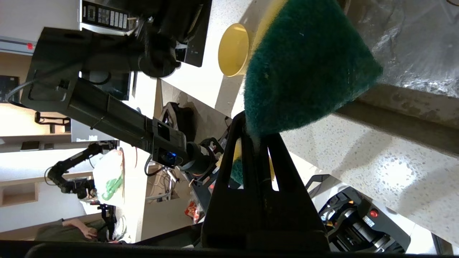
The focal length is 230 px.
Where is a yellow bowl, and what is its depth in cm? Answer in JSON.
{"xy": [235, 42], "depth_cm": 59.1}
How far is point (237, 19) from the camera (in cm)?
60.0
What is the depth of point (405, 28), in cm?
47.5
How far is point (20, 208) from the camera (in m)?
3.860
